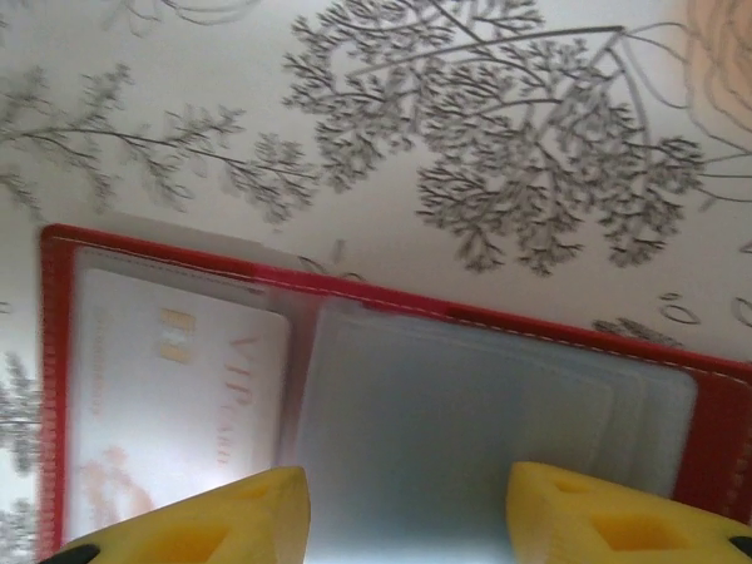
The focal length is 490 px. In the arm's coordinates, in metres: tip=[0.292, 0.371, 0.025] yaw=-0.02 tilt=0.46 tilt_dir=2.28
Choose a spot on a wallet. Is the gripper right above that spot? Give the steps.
Wallet: at (198, 370)
Where the gripper would land: (418, 475)
Offset right in the image ≈ -0.050 m
Offset up in the image ≈ 0.019 m
Image right, in the arm's axes = (cos(yaw), sin(yaw)) = (cos(-0.02), sin(-0.02)) = (1.000, -0.020)
Image up, in the arm's axes = (-sin(yaw), cos(yaw)) = (0.020, 1.000)
Move = offset right × image right + offset up × image up = -0.050 × (1.000, -0.020) + 0.019 × (0.020, 1.000) = (-0.050, 0.020) m
Target = tip + move = (0.292, 0.371) + (-0.050, 0.020) = (0.242, 0.391) m
Distance to move = √((-0.050)² + 0.020²) = 0.054 m
Lined up (within 0.02 m)? 0.054 ≥ 0.02, so no
